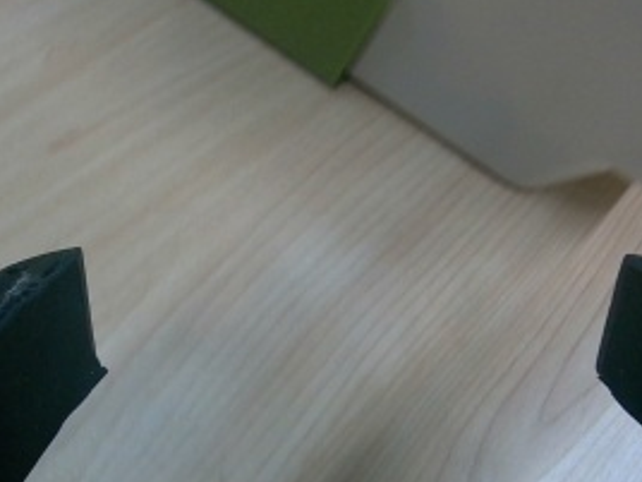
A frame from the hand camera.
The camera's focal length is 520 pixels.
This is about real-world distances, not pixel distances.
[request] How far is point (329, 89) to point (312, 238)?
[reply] Approximately 0.082 m
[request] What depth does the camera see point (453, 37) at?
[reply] Approximately 0.185 m
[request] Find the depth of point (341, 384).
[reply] Approximately 0.176 m
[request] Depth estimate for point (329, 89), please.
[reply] Approximately 0.247 m
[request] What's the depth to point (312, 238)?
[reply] Approximately 0.206 m
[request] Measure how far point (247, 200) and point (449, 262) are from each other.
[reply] Approximately 0.084 m
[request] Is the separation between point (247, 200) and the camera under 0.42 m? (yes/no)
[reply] Yes
